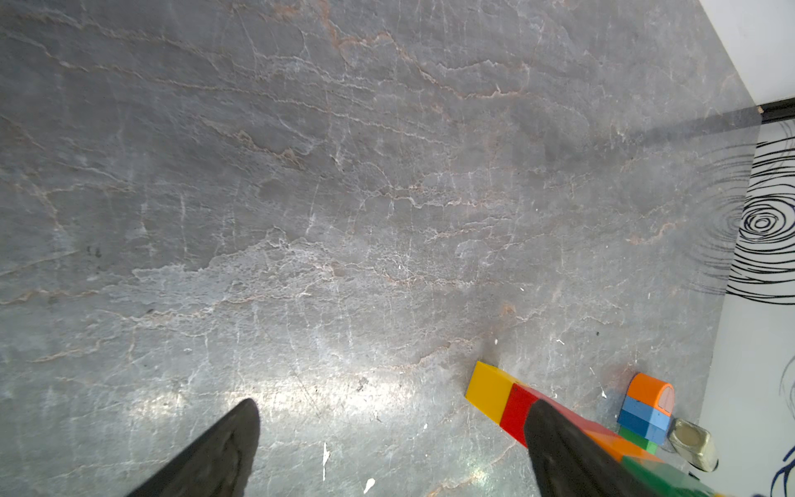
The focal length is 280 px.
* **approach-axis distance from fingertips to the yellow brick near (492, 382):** 9.3 cm.
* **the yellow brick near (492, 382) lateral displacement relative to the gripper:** 7.9 cm to the right.
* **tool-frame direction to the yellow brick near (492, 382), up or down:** Down.
